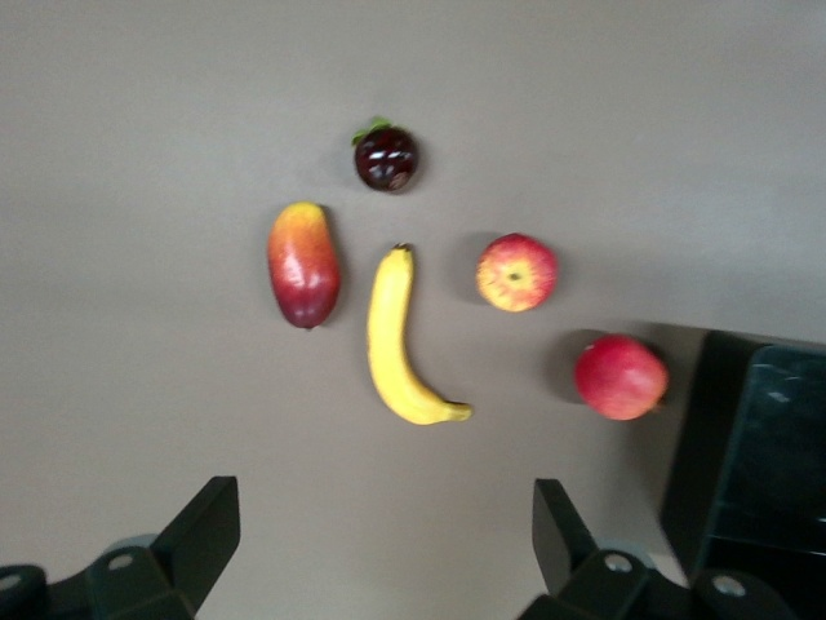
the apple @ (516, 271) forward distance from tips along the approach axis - 28.4 centimetres
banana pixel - (394, 341)
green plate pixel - Not in this picture
